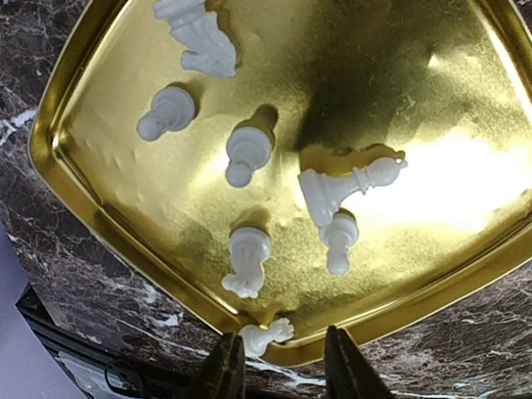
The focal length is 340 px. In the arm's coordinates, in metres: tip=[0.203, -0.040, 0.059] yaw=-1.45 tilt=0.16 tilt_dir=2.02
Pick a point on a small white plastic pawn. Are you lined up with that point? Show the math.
Small white plastic pawn: pixel (340, 234)
Spot straight below the gripper: (301, 244)
Offset right in the image: about 0.015 m
Offset up in the image: about 0.013 m
Image right, in the arm's axes = (cos(yaw), sin(yaw)) = (cos(-1.45), sin(-1.45)) = (0.121, -0.993)
Image up, in the arm's axes = (-sin(yaw), cos(yaw)) = (0.993, 0.121)
Move = offset right * image right + offset up * image up = 0.015 * (0.121, -0.993) + 0.013 * (0.993, 0.121) = (0.015, -0.013) m
Target = tip + move = (0.203, -0.040) + (0.015, -0.013) = (0.218, -0.053) m
Length of the move = sqrt(0.015^2 + (-0.013)^2) = 0.01985 m
Lined up (within 0.02 m)? 0.01985 < 0.02, so yes
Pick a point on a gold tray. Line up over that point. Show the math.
Gold tray: pixel (381, 37)
Spot straight below the gripper: (301, 244)
Offset right in the image: about 0.024 m
Offset up in the image: about 0.082 m
Image right, in the arm's axes = (cos(yaw), sin(yaw)) = (cos(-1.45), sin(-1.45)) = (0.121, -0.993)
Image up, in the arm's axes = (-sin(yaw), cos(yaw)) = (0.993, 0.121)
Move = offset right * image right + offset up * image up = 0.024 * (0.121, -0.993) + 0.082 * (0.993, 0.121) = (0.084, -0.014) m
Target = tip + move = (0.203, -0.040) + (0.084, -0.014) = (0.287, -0.054) m
Length of the move = sqrt(0.084^2 + (-0.014)^2) = 0.085 m
Lined up before the move (within 0.02 m)? 0.085 >= 0.02, so no
